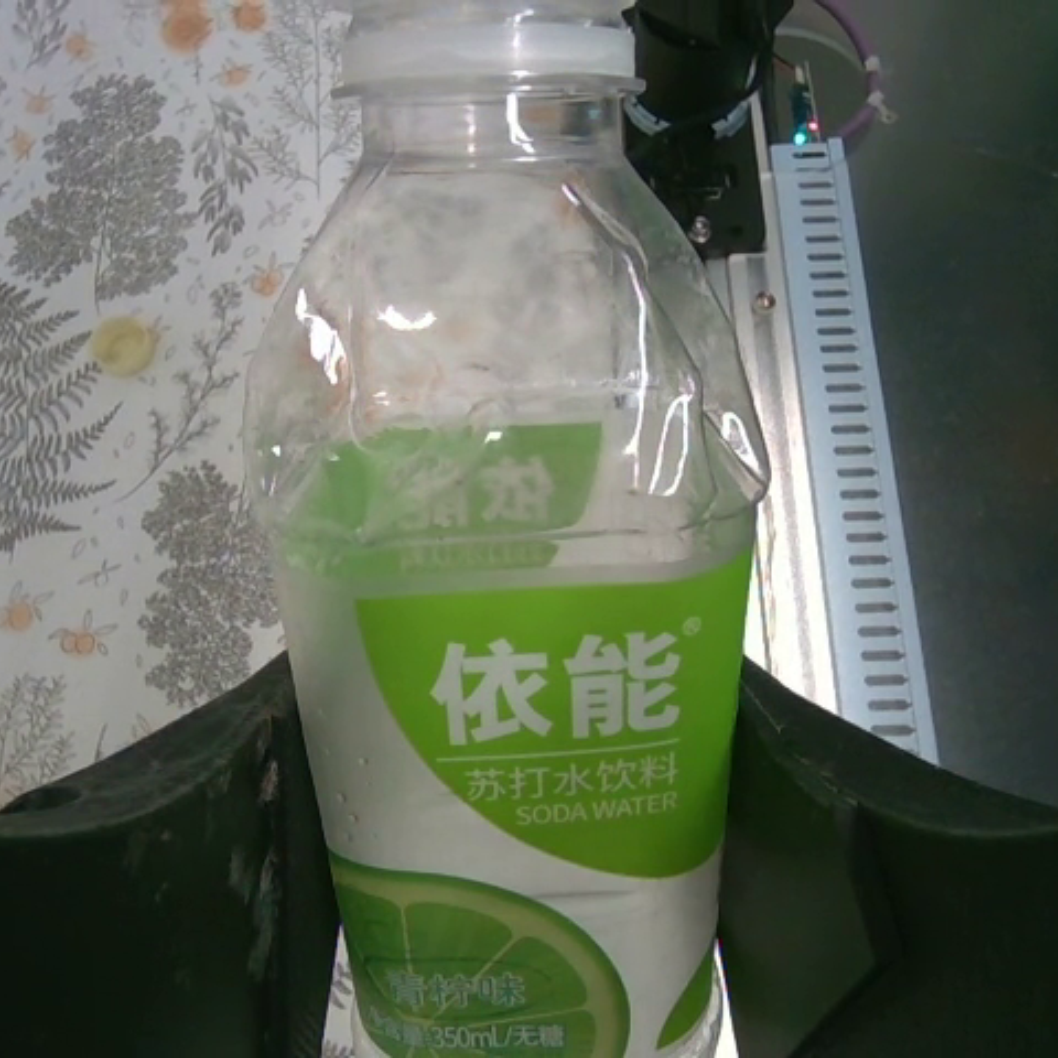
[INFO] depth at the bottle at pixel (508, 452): 8.2 cm
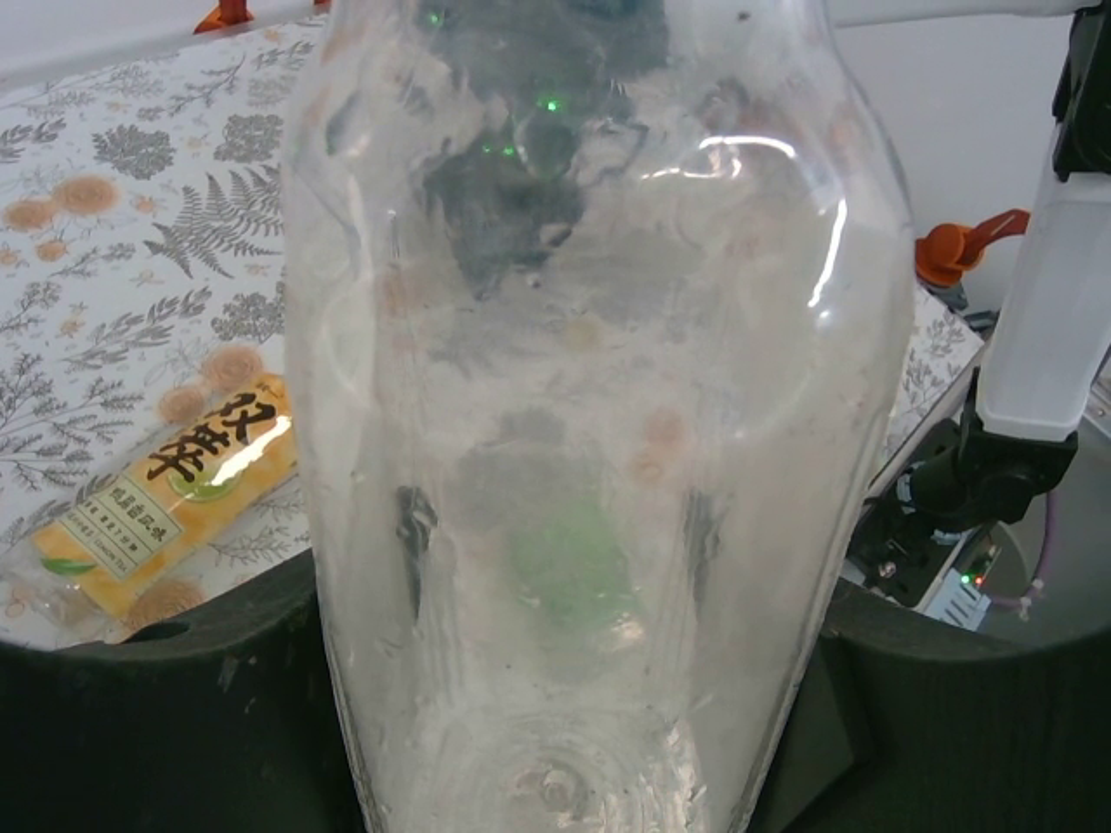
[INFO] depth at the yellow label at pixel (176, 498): 37.2 cm
